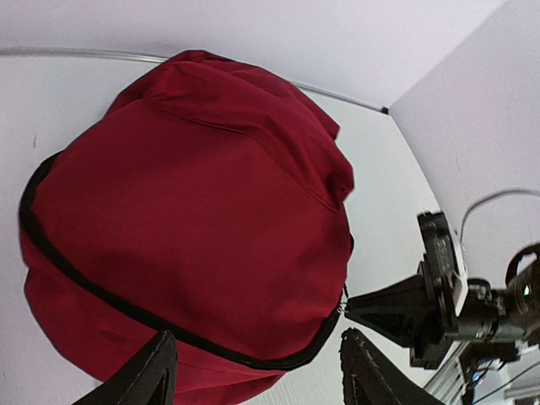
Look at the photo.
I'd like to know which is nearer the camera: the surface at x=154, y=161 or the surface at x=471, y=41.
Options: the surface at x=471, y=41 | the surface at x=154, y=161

the surface at x=154, y=161

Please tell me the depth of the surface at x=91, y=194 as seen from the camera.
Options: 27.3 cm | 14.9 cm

14.9 cm

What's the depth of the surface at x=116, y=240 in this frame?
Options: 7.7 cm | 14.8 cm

14.8 cm

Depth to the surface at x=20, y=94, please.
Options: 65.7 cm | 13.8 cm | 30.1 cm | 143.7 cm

30.1 cm

